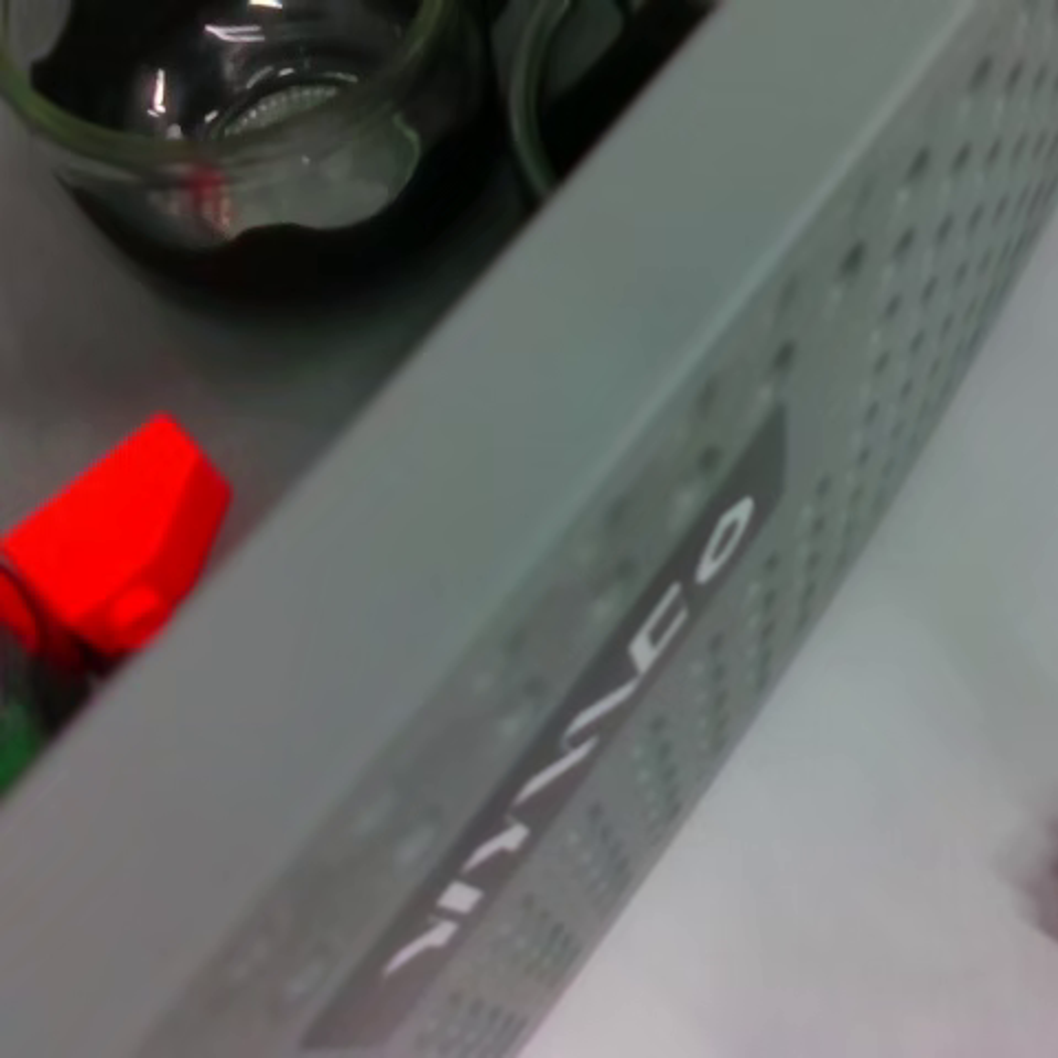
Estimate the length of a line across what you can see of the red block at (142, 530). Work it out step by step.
Actual size ≈ 3.3 cm
Edge pixels: (49, 612), (215, 468)
Size in pixels = √((215 - 49)² + (612 - 468)²) = 220 px
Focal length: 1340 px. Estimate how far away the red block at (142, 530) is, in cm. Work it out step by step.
Distance = focal length × actual size / size in pixels = 1340 × 3.3 / 220 = 20.1 cm
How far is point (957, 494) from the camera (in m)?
0.222
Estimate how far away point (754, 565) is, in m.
0.129
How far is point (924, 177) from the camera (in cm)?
10.8
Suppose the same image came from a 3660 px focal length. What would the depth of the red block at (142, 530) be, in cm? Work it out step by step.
Distance = focal length × actual size / size in pixels = 3660 × 3.3 / 220 = 54.9 cm
